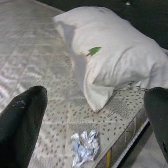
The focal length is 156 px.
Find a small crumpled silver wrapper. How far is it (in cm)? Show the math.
Location: (84, 147)
Endpoints: (83, 131), (86, 161)
Apparent span = sqrt((86 - 83)^2 + (161 - 131)^2) = 30 px
Actual span ≈ 7.5 cm
Depth = focal length * actual span / apparent span = 156 * 7.5 / 30 = 39.0 cm
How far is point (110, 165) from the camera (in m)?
0.416
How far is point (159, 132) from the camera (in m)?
0.084
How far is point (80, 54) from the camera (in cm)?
57.7
